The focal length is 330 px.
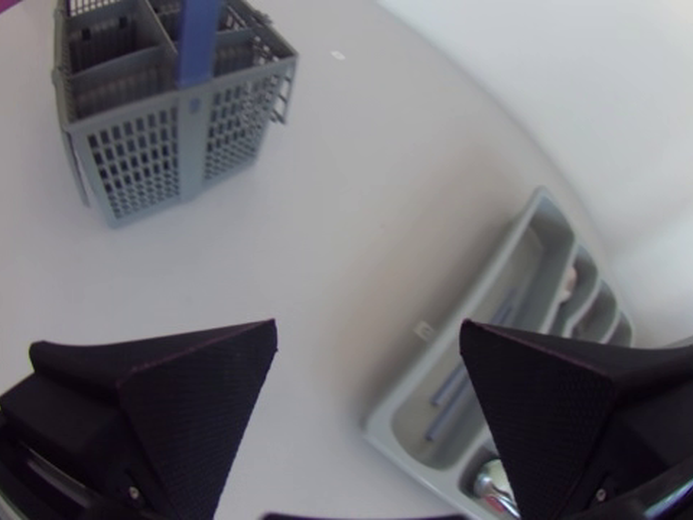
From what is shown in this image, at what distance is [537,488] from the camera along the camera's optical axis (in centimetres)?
5.4

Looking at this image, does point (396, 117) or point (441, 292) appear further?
point (396, 117)

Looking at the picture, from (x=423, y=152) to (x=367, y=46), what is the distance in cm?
22.1

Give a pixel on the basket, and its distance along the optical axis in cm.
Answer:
(160, 123), 15.7 cm

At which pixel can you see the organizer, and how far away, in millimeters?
[503,312], 322 millimeters

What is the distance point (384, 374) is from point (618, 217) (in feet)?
2.04

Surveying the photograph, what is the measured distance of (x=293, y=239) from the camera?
0.873 feet

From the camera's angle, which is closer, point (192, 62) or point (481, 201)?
point (192, 62)

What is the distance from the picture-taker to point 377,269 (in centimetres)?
28.5

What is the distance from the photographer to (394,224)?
0.31 meters

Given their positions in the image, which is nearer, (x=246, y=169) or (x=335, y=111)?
(x=246, y=169)

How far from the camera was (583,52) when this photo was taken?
14.67 inches

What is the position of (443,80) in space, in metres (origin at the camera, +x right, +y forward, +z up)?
(0.162, 0.481, 0.306)

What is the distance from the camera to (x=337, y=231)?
0.28 m

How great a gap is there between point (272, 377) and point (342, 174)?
197 mm

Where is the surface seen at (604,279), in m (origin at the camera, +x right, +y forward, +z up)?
(0.350, 0.348, -0.032)

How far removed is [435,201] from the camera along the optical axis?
0.35 meters

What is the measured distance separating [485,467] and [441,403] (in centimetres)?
7.9

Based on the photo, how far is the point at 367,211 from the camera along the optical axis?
305 mm
